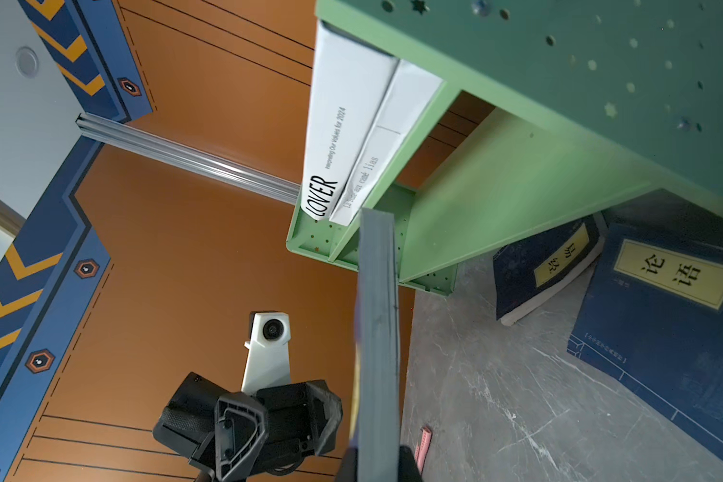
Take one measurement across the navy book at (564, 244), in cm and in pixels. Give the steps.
Physical size ≈ 18.2 cm
Endpoints: (497, 293), (603, 218)
Size in the image = √((603 − 497)² + (293 − 218)²) = 130 px
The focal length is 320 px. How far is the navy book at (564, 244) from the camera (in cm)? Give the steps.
Depth = focal length × physical size ÷ size in the image = 320 × 18.2 ÷ 130 = 44.8 cm
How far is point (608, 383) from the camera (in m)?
0.33
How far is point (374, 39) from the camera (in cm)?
15.3
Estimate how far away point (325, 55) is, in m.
0.17
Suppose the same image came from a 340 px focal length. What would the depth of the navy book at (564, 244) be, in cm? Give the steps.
Depth = focal length × physical size ÷ size in the image = 340 × 18.2 ÷ 130 = 47.6 cm
